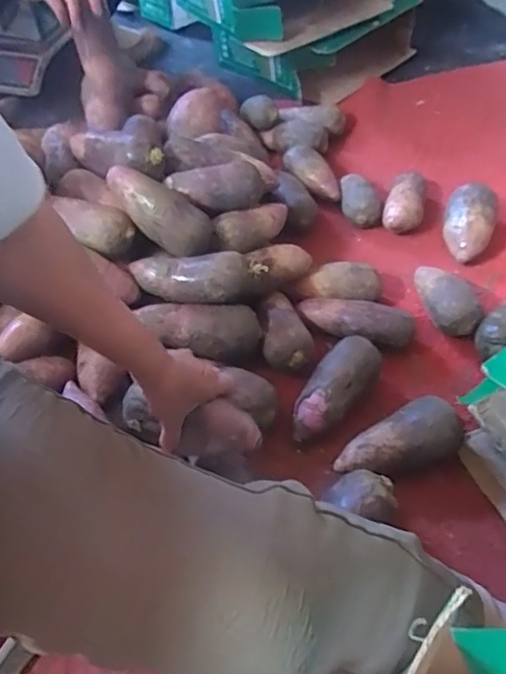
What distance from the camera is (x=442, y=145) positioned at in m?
1.155

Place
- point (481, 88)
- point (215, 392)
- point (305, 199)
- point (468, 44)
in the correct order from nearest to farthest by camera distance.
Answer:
1. point (215, 392)
2. point (305, 199)
3. point (481, 88)
4. point (468, 44)

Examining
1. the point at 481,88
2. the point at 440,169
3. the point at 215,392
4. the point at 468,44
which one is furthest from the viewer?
the point at 468,44

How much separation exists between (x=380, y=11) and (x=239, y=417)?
0.968m

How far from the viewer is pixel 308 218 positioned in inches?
38.89

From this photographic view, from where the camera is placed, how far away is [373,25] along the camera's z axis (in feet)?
3.893

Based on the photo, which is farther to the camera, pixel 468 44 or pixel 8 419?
pixel 468 44

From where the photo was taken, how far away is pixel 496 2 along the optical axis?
1.458 m

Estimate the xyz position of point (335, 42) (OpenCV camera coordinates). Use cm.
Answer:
(17.0, -60.5, 118.3)

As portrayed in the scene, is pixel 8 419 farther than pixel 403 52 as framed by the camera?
No

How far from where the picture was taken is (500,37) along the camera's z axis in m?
1.422

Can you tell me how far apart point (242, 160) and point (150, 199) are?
0.162 meters

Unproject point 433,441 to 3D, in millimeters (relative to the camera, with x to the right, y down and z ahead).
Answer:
(218, 125, 705)

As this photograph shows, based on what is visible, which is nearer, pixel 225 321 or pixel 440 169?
pixel 225 321

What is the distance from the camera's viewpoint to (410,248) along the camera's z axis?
3.272 feet

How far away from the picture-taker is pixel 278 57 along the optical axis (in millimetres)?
1174

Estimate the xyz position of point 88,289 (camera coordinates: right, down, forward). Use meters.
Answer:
(-0.136, -0.040, 0.487)

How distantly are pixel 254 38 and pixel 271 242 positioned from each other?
0.506 m

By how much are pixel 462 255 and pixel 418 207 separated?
0.361 ft

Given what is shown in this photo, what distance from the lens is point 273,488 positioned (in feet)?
1.148

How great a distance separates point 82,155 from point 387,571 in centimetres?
72.2

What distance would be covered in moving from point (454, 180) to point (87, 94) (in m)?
0.673

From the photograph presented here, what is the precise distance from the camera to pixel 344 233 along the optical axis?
1.030 meters
